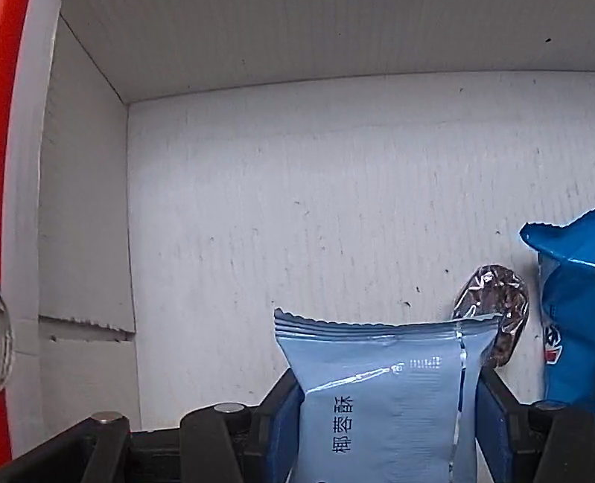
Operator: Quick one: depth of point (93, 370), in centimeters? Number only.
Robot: 17.2
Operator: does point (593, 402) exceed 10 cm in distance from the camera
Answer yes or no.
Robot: Yes.
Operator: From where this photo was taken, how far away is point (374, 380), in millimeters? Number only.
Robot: 132
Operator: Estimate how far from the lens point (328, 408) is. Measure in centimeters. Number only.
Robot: 13.2
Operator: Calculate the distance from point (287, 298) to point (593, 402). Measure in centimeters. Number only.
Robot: 12.4
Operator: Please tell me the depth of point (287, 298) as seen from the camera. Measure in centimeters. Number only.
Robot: 21.5
